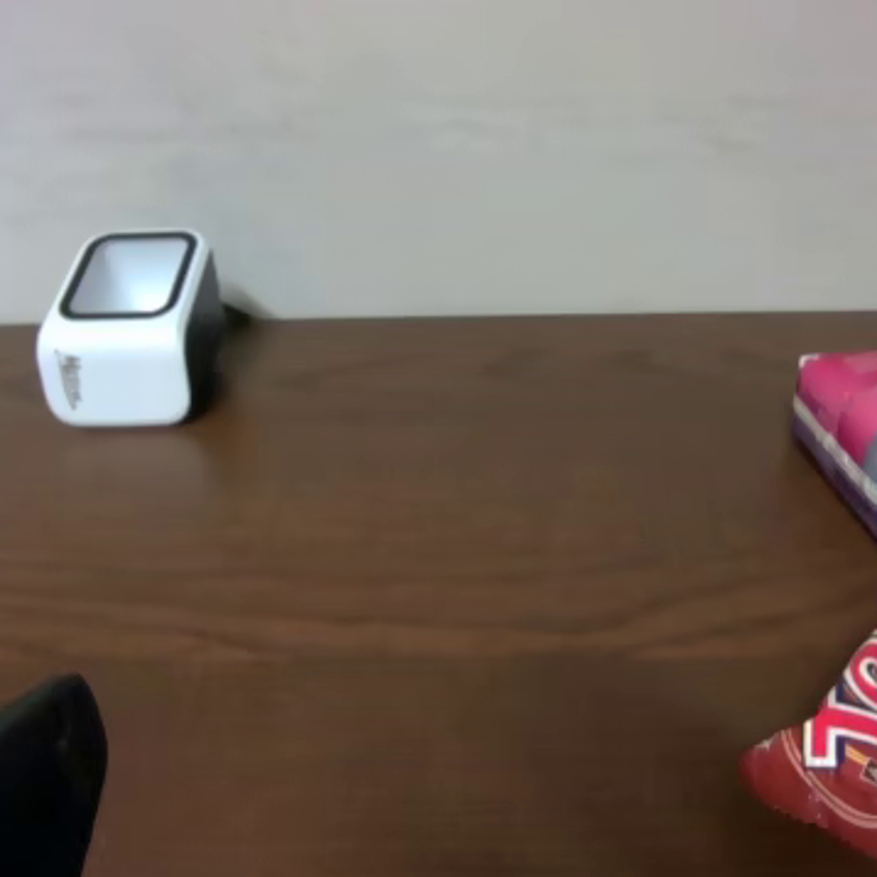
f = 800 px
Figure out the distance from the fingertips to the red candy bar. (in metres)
0.197 metres.
